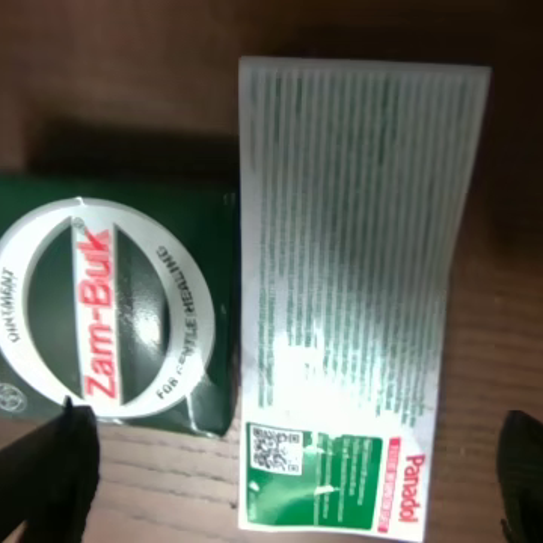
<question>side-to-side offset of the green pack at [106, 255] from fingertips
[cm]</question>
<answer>4 left</answer>
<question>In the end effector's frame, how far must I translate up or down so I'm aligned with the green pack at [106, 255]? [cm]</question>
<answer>3 up</answer>
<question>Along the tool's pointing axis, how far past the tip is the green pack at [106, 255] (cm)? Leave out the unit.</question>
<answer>3</answer>
